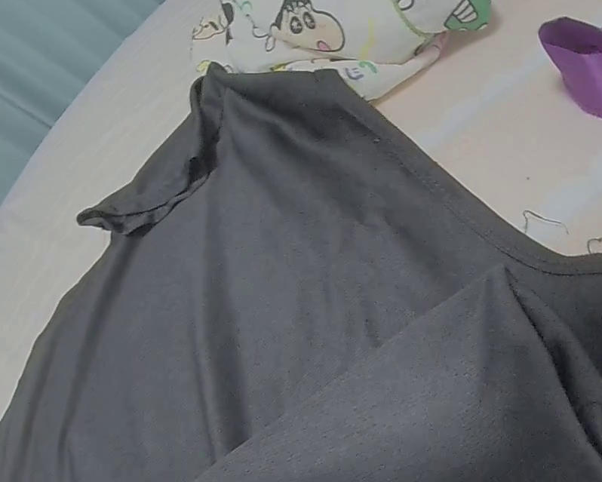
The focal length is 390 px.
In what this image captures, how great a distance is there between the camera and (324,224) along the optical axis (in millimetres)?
197

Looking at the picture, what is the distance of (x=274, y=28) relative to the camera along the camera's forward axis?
24.8cm

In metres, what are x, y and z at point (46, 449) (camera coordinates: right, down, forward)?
(-0.225, 0.159, 0.274)

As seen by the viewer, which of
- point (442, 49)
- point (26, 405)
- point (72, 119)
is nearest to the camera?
point (442, 49)

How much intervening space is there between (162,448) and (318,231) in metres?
0.14

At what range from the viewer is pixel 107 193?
0.45m

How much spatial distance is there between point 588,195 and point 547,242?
0.03m

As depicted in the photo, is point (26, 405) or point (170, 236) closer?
point (170, 236)

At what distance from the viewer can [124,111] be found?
23.75 inches

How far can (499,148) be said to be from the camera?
0.17 meters

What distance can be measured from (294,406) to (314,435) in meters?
0.04

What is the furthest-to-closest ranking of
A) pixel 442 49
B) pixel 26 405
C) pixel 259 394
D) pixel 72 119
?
pixel 72 119 → pixel 26 405 → pixel 442 49 → pixel 259 394

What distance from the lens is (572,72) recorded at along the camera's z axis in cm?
14.1

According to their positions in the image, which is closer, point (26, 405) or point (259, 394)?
point (259, 394)

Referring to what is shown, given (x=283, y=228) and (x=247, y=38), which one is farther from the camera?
(x=247, y=38)

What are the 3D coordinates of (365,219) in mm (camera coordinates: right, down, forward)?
(29, -11, 183)

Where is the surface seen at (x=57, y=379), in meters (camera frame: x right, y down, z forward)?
(-0.218, 0.106, 0.305)

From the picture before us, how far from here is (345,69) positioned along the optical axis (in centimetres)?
22.3

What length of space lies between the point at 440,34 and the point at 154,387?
273mm

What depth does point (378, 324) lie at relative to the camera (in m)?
0.15

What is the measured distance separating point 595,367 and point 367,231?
111 mm

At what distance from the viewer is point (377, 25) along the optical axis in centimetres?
21.0

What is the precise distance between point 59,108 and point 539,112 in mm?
1673
